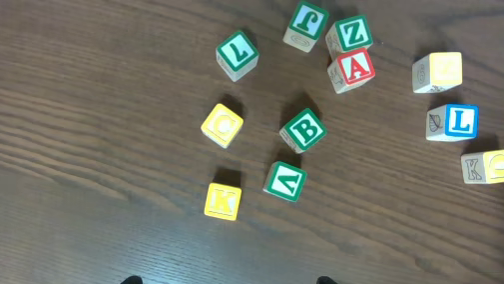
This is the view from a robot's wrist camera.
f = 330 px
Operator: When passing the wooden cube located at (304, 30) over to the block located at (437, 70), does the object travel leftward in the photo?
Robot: no
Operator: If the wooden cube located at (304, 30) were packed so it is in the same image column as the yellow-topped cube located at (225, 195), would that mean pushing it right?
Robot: no
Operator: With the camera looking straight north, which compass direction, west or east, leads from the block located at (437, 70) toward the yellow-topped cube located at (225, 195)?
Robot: west
